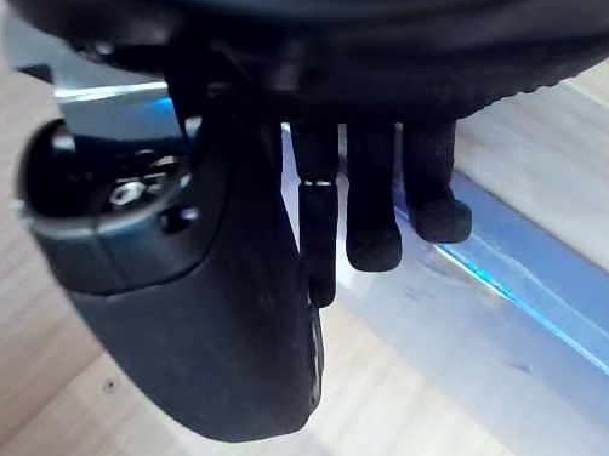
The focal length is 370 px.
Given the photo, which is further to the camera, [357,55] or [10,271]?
[10,271]

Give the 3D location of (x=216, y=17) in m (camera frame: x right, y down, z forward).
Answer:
(-0.010, -0.025, 0.043)

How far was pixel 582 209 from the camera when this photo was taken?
12.9 centimetres

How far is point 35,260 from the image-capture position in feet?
0.892

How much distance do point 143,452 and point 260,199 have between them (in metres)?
0.388

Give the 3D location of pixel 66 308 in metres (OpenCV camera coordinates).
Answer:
(-0.201, 0.068, 0.323)

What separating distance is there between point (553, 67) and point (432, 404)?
1.201 feet

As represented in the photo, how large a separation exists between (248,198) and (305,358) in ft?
0.146

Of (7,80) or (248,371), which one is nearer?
(248,371)

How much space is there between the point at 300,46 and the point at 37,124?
233 mm

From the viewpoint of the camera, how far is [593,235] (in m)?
0.133

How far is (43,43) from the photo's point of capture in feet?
0.168

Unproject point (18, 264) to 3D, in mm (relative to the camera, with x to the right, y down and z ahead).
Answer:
(-197, 25, 264)

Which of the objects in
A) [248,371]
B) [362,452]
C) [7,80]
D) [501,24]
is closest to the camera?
[501,24]

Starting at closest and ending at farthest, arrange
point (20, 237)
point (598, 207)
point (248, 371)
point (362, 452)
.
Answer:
point (248, 371) < point (598, 207) < point (20, 237) < point (362, 452)

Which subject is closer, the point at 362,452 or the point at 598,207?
the point at 598,207

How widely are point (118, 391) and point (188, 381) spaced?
0.366m

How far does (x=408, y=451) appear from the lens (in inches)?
13.45

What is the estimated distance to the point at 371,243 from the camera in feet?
0.419

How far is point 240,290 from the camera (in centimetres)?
6.3

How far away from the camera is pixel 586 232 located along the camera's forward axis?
0.134m

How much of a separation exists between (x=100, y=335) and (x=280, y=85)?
0.167 ft

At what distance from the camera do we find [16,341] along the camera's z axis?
304 millimetres
